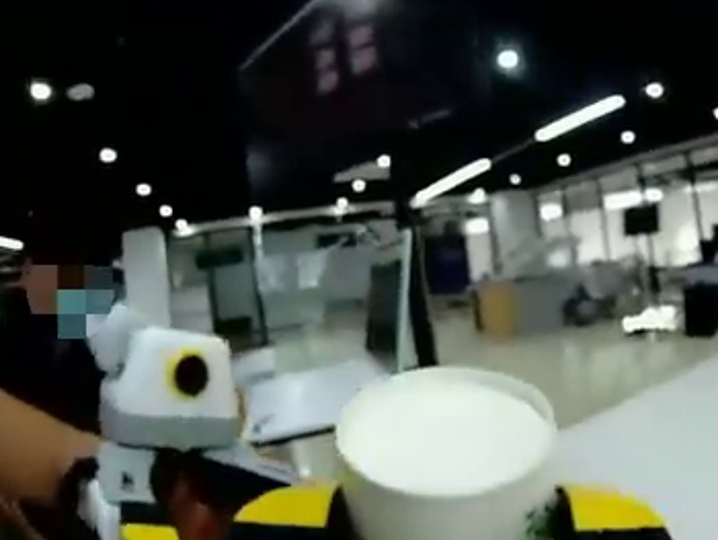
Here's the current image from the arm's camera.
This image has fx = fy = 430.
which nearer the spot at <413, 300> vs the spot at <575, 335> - The spot at <413, 300>.
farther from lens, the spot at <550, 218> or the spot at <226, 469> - The spot at <550, 218>.
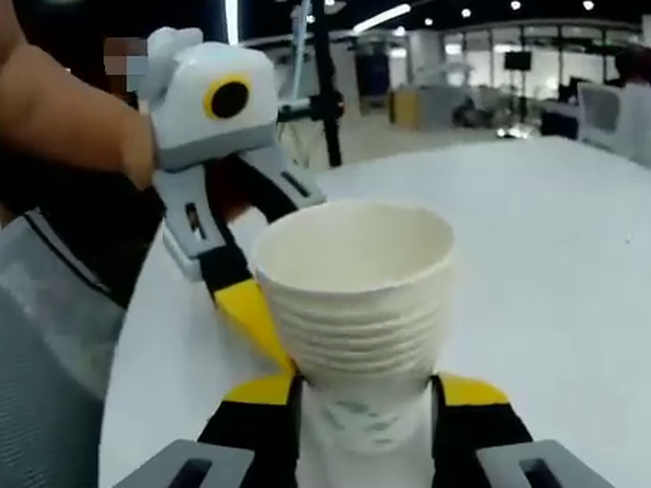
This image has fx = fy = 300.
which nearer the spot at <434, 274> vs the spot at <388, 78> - The spot at <434, 274>.
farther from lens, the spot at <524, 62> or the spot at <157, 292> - The spot at <524, 62>.
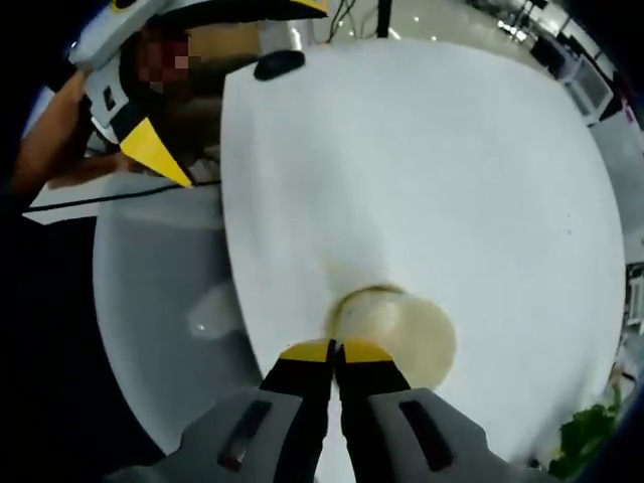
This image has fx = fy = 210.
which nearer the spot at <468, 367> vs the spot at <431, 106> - The spot at <468, 367>.
